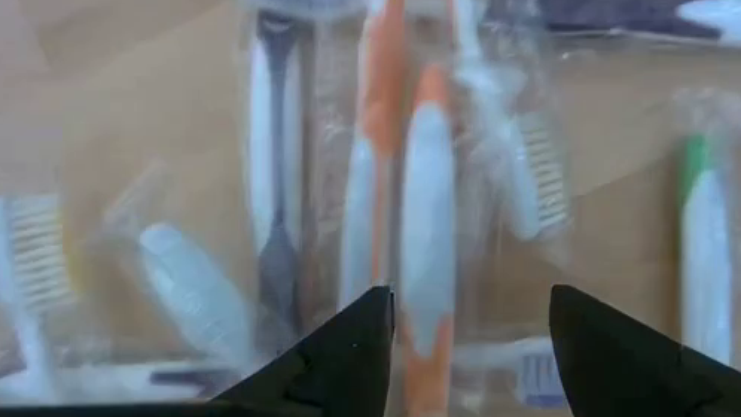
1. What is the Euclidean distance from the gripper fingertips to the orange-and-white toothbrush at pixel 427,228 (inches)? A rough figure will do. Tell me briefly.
1 inch away.
